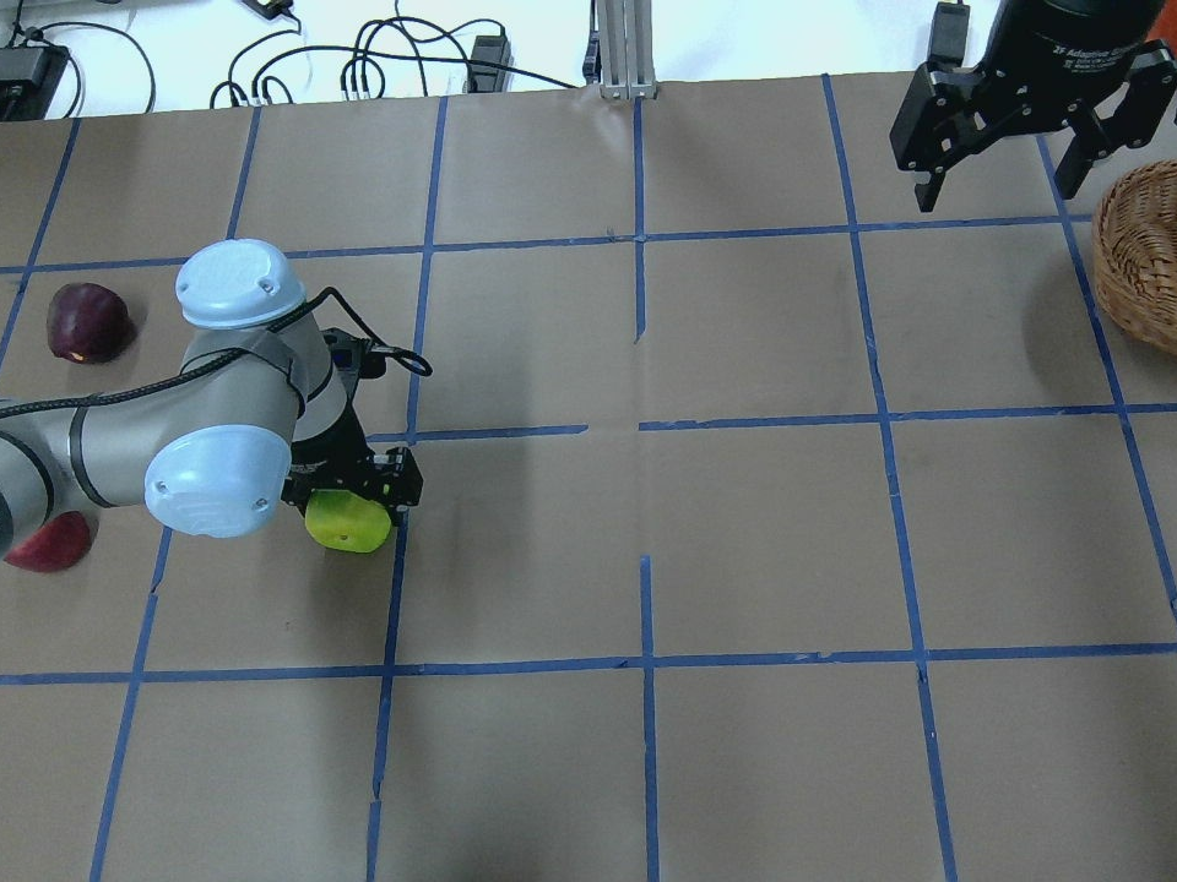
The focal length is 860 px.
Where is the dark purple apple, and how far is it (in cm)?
(86, 322), 91.2 cm
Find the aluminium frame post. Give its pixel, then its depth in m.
(625, 26), 0.967 m
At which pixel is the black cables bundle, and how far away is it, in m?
(361, 61), 1.186 m
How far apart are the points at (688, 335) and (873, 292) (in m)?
0.210
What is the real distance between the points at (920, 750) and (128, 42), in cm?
143.1
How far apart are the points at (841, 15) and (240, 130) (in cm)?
83.4
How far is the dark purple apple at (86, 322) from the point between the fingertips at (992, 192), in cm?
88.7
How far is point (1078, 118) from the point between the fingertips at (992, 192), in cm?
8.5
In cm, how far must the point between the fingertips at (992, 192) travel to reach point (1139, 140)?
8.6
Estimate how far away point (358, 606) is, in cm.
82.4
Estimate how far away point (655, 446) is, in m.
0.871
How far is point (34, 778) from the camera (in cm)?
76.9
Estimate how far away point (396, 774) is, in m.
0.757
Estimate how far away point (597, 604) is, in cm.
80.8
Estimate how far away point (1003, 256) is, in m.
0.944
